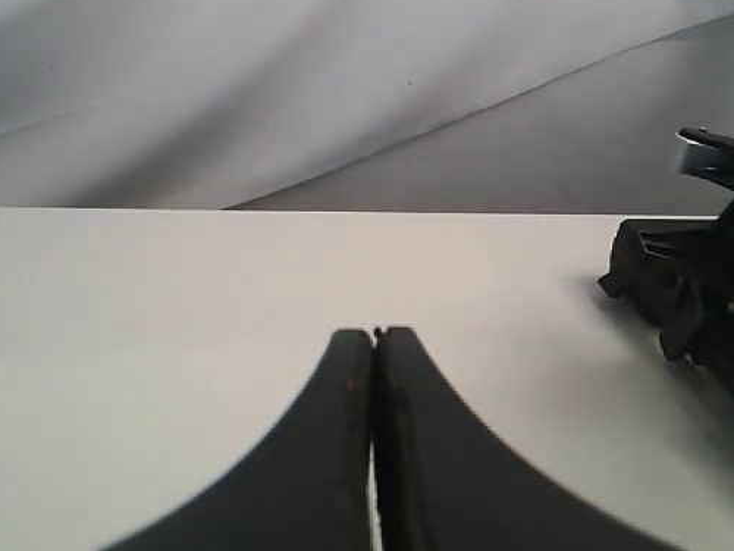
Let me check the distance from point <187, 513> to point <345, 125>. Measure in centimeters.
Somewhere around 90.1 cm.
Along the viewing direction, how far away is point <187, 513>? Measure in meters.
Somewhere near 0.067 m.
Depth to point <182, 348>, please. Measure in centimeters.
Around 49.8 cm.
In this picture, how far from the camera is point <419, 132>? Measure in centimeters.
The depth is 96.9 cm.
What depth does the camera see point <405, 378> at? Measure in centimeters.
9.9 cm.
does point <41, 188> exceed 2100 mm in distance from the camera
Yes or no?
No
